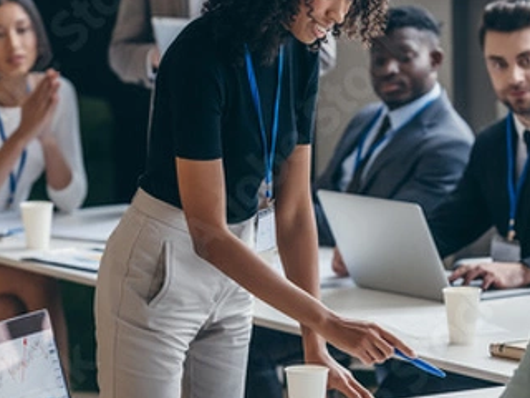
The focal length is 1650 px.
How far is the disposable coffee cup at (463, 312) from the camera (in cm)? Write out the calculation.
Opposite edges: (461, 286), (461, 345)
Real size ≈ 11.8 cm
Size in pixels = 345 - 286 = 59 px
Distance from the camera = focal length * real size / size in pixels = 1650 * 11.8 / 59 = 330.0 cm
